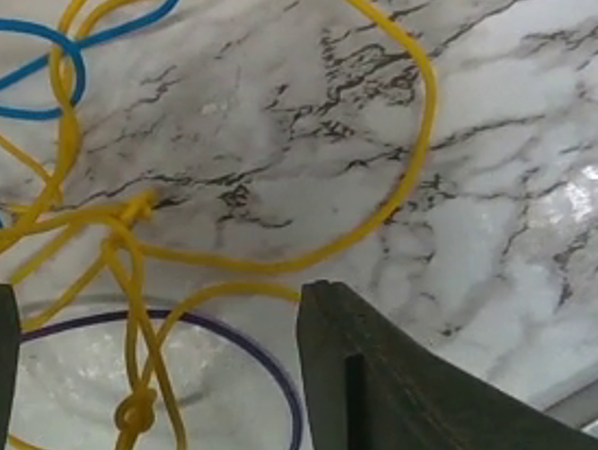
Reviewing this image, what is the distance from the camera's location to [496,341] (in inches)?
6.81

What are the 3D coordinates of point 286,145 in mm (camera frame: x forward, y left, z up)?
(166, 3, 15)

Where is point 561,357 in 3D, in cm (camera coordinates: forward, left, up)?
(17.3, -5.0, -2.5)

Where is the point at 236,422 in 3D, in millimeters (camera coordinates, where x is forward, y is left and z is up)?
(182, 13, -42)

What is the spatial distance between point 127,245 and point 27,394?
0.140 ft

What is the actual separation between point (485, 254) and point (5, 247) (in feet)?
0.315

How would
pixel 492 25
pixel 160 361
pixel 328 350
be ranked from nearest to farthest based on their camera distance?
1. pixel 328 350
2. pixel 492 25
3. pixel 160 361

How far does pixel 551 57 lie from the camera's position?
158mm

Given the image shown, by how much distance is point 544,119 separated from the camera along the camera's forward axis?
161 millimetres

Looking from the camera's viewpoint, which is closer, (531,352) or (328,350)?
(328,350)

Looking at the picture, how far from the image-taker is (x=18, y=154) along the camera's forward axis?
0.557 ft

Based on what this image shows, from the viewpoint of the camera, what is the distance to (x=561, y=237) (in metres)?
0.167

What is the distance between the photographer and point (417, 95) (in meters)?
0.162

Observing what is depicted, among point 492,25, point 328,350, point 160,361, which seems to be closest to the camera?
point 328,350

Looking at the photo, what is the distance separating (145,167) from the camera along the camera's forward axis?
0.169 meters

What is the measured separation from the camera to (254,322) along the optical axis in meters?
0.176

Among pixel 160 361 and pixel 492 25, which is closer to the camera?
pixel 492 25

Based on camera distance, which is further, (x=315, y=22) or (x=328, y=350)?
(x=315, y=22)

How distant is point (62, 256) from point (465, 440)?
114 mm

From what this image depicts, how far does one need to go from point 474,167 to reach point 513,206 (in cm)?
1.0

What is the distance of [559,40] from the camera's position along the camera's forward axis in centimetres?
15.8

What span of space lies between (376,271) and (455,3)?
0.053 metres
